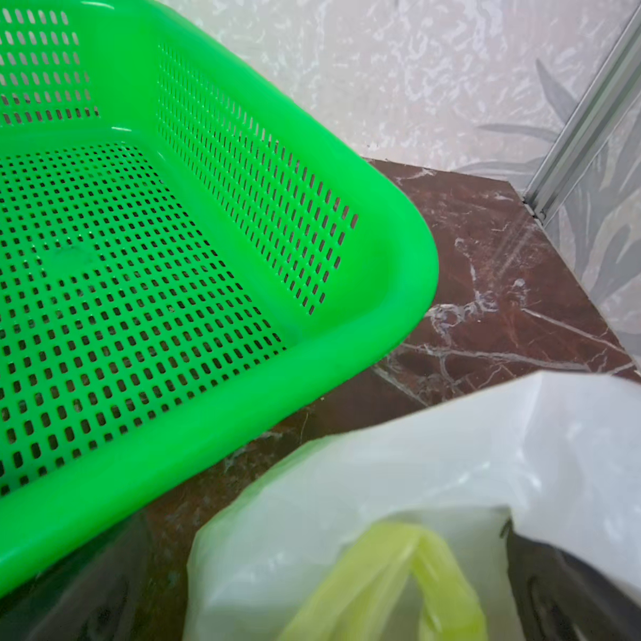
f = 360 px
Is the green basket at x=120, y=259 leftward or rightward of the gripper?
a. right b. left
b
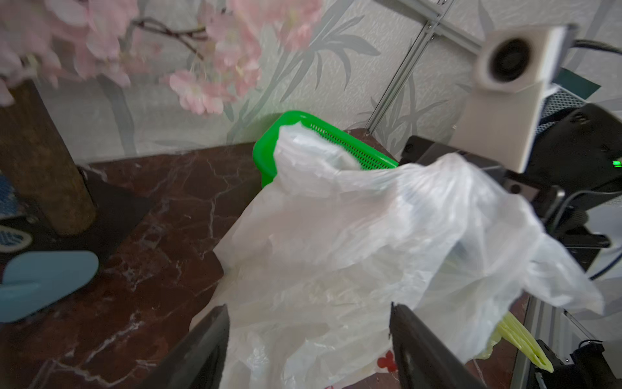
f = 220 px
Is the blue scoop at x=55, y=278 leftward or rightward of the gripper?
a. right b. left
b
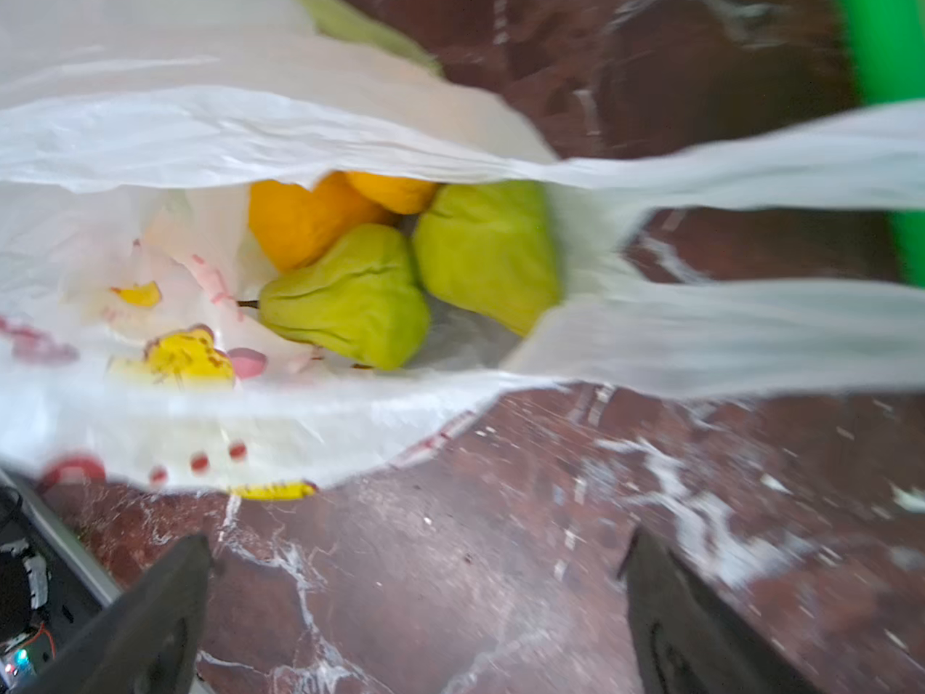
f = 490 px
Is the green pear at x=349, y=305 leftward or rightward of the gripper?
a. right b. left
b
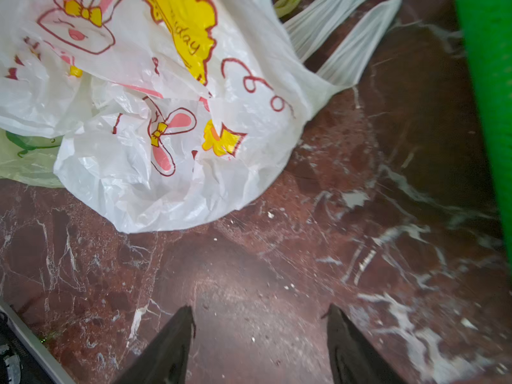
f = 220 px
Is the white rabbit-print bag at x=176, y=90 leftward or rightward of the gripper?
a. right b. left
b
